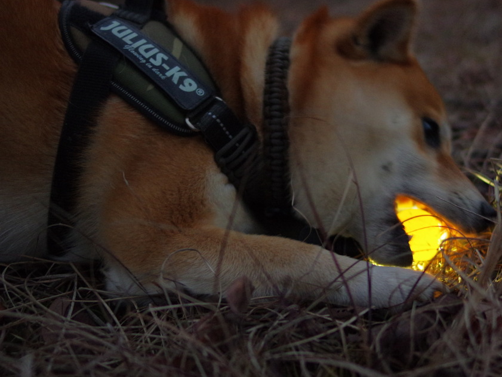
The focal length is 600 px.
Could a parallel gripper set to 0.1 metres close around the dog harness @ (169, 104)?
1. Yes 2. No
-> 2
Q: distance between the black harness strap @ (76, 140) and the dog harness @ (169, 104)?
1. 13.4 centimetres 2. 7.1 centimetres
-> 2
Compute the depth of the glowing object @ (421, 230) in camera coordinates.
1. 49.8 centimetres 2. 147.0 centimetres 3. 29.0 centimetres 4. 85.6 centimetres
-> 1
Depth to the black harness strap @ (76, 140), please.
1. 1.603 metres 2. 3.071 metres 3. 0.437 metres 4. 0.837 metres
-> 3
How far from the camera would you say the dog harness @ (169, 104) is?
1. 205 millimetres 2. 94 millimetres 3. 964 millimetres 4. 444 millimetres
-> 4
